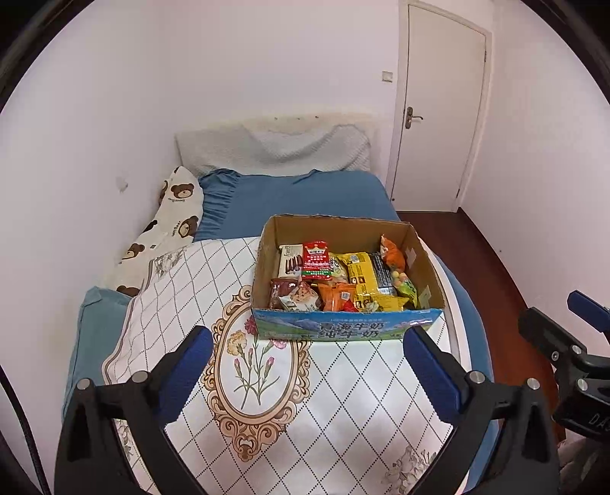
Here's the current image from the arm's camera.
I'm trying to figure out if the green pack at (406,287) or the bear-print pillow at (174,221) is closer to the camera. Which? the green pack
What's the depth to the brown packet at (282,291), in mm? 494 mm
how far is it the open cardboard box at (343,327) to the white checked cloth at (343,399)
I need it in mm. 146 mm
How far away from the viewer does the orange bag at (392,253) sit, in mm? 542 mm
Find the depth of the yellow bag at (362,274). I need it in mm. 520 mm
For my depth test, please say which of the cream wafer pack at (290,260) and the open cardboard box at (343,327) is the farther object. the cream wafer pack
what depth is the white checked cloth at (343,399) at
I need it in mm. 388 mm
